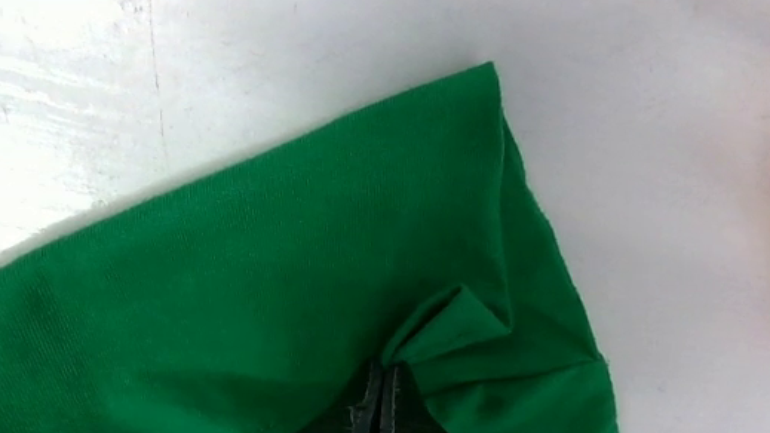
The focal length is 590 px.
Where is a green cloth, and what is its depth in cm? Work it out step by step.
Position in the image: (181, 332)
Edges: (0, 270), (566, 270)
Size in the image = 566 - 0 = 566 px
Physical size ≈ 13.8 cm
Distance = focal length · physical size / size in the image = 590 · 13.8 / 566 = 14.4 cm
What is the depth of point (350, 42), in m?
0.121
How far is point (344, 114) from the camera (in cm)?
12.8
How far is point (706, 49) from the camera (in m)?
0.144
